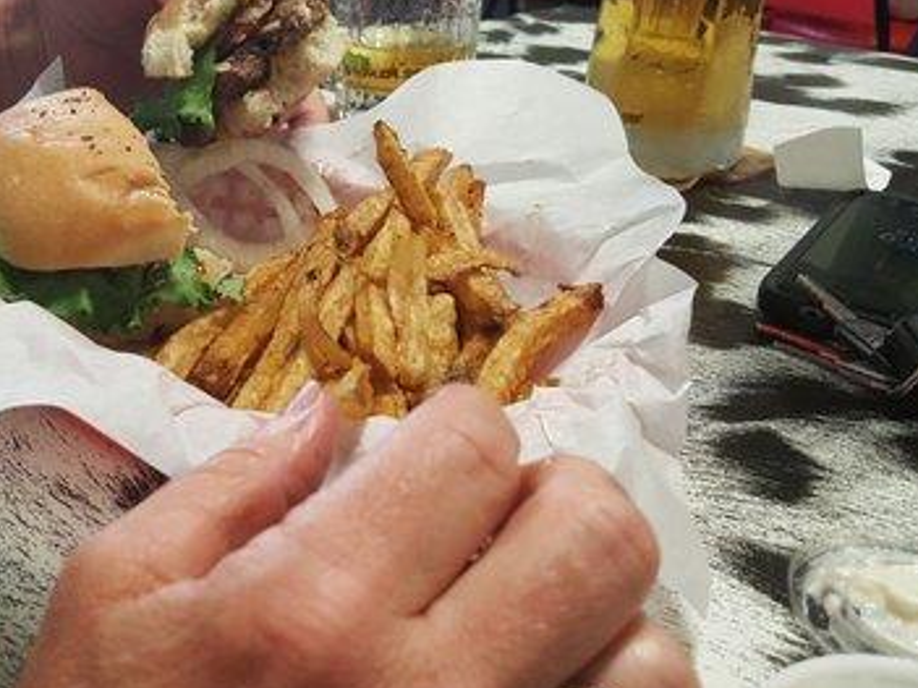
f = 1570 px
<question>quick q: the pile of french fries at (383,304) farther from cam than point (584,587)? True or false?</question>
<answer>True.</answer>
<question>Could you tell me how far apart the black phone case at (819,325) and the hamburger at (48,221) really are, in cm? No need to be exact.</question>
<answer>Roughly 27 cm.</answer>
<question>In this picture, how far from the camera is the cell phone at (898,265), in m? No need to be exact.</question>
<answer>Roughly 0.59 m.</answer>
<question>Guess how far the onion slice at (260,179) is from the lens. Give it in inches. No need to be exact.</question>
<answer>Roughly 24 in.</answer>
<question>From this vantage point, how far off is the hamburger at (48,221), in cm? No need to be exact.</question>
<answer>Roughly 52 cm.</answer>
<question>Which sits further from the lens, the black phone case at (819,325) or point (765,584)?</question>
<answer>The black phone case at (819,325).</answer>
